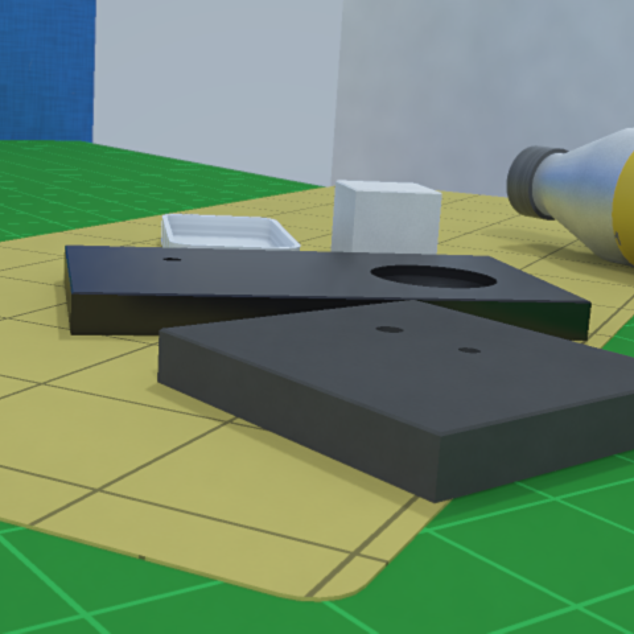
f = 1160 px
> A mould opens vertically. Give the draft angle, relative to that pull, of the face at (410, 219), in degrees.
0
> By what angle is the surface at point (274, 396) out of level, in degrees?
90
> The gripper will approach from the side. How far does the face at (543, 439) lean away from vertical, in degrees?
0
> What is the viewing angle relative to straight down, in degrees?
78
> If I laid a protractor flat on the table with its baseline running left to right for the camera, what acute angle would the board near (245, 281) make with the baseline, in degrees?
13
